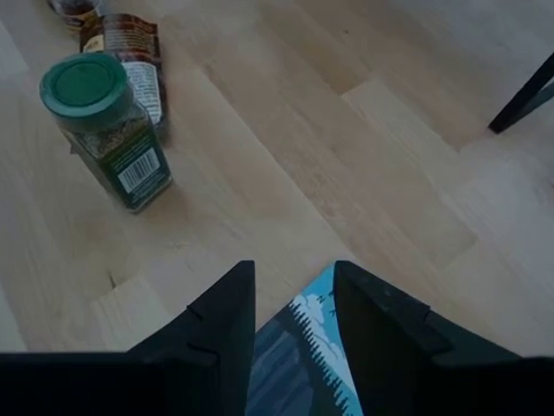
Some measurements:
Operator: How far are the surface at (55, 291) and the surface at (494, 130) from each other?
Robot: Around 369 mm, point to point.
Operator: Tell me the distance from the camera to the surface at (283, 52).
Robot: Somewhere near 355 mm.
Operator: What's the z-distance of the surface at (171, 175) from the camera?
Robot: 286 mm.
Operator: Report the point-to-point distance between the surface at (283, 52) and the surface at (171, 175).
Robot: Around 165 mm.
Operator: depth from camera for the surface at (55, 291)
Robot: About 247 mm.
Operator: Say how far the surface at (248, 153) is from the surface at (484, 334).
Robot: Close to 212 mm.
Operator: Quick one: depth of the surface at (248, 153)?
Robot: The depth is 305 mm.
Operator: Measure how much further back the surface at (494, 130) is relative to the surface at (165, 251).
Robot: The gap is 65 mm.
